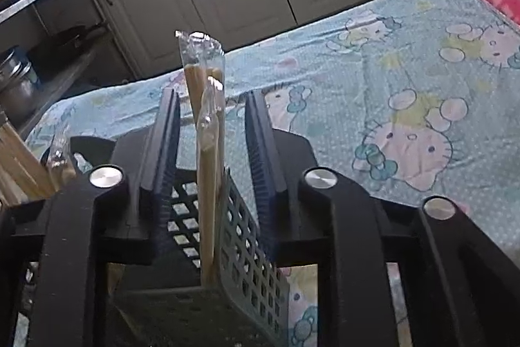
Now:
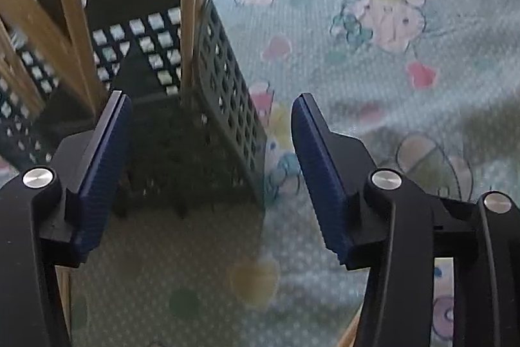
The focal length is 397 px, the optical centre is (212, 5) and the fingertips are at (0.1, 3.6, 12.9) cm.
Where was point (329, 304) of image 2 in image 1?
out of view
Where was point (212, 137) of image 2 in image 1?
[235, 317]
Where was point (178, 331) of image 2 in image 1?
out of view
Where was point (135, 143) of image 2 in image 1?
[154, 317]
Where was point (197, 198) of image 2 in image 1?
out of view
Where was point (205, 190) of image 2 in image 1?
out of view
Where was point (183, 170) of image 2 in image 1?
[204, 335]
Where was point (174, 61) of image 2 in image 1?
[192, 229]
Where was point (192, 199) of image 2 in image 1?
out of view
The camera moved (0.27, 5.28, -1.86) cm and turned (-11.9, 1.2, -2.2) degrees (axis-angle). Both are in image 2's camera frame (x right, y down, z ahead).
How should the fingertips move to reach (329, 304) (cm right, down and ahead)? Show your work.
In image 1: out of view, so can't triangulate
Depth by eye ≈ 15.4 cm
Right of the camera ≈ 6.1 cm
Down from the camera ≈ 15.3 cm
From the fingertips = (right, down, depth) − fingertips = (6.1, 15.3, 15.4) − (0.1, 3.6, 12.9) = (6.0, 11.7, 2.5) cm
Would the fingertips close on that exact spot? no
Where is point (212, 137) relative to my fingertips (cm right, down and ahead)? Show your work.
In image 1: (235, 317)
Lens distortion: too large to triangulate
Depth by eye ≈ 20.2 cm
Right of the camera ≈ 0.0 cm
Down from the camera ≈ 7.0 cm
From the fingertips = (right, down, depth) − fingertips = (0.0, 7.0, 20.2) − (0.1, 3.6, 12.9) = (-0.1, 3.4, 7.3) cm
Would the fingertips close on that exact spot? no
